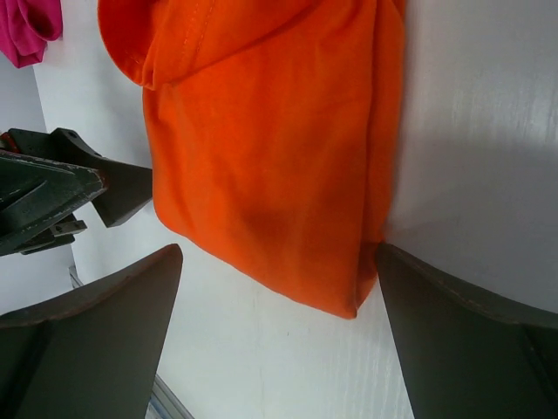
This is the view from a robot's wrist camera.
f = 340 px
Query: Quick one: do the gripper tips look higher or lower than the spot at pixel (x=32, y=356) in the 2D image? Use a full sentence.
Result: The gripper tips are higher in the 2D image.
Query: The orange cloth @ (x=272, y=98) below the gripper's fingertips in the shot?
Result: No.
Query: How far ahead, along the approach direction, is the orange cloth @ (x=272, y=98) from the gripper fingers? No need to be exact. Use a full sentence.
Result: Ignoring sideways offset, the orange cloth @ (x=272, y=98) is ahead of the fingertips along the tool axis by 0.05 metres.
